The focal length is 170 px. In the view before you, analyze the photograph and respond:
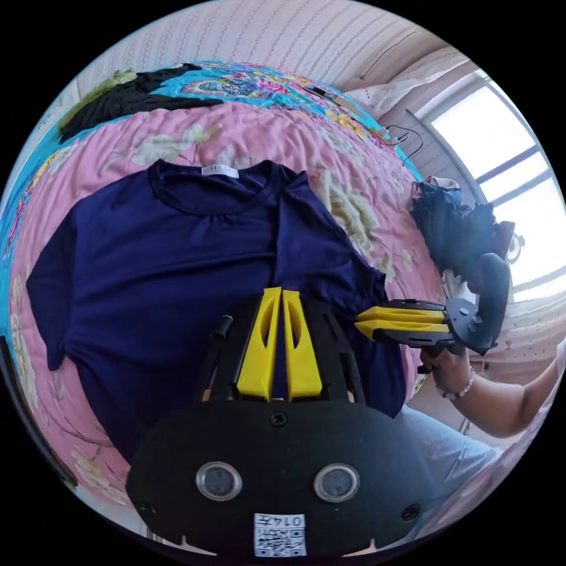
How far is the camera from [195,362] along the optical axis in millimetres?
152

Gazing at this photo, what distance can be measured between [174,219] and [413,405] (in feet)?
2.372

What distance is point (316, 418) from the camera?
45 millimetres

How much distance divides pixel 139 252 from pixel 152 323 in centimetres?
8.6

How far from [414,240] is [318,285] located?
1.404 feet

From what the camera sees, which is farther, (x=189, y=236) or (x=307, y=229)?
(x=307, y=229)

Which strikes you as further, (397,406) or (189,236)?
(397,406)

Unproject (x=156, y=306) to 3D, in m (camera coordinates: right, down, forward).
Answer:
(-0.140, 0.019, 0.147)

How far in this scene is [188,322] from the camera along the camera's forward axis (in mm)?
158

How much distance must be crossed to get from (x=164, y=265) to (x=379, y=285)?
336 millimetres

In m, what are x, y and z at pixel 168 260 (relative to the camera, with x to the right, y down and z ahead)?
(-0.135, -0.032, 0.161)

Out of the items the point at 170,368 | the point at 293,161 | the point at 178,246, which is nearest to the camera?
the point at 170,368

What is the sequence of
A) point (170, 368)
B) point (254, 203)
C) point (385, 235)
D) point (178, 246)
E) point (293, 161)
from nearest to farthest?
point (170, 368), point (178, 246), point (254, 203), point (293, 161), point (385, 235)

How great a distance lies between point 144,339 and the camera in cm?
13.4

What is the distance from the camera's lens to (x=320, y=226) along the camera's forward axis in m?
0.256

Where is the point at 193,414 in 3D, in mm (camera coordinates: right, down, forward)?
(-33, 45, 43)

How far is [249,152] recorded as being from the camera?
9.50 inches

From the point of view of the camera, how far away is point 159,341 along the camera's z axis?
0.141 m

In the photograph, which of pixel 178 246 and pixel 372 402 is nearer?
pixel 178 246

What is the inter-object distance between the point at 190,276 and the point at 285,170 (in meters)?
0.243

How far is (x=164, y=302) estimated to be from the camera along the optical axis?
5.99 inches

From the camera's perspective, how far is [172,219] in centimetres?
17.1

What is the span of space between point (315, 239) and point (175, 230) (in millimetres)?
198
